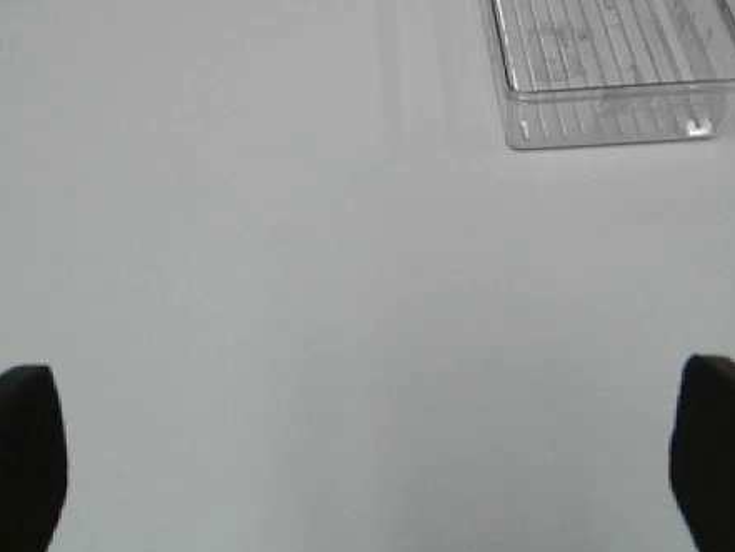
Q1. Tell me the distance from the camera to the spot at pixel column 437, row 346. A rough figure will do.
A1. 40 centimeters

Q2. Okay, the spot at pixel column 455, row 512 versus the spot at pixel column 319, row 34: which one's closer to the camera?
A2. The spot at pixel column 455, row 512

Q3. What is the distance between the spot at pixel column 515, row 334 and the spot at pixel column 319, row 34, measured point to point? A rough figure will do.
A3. 25 centimeters

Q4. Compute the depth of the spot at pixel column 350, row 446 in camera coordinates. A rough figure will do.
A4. 37 centimeters

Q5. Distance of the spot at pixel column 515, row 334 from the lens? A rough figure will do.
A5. 40 centimeters

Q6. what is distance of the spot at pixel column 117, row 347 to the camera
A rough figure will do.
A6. 40 centimeters

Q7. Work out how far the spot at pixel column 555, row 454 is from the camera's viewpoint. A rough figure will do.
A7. 37 centimeters

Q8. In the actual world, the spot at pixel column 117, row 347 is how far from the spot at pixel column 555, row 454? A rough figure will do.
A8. 21 centimeters

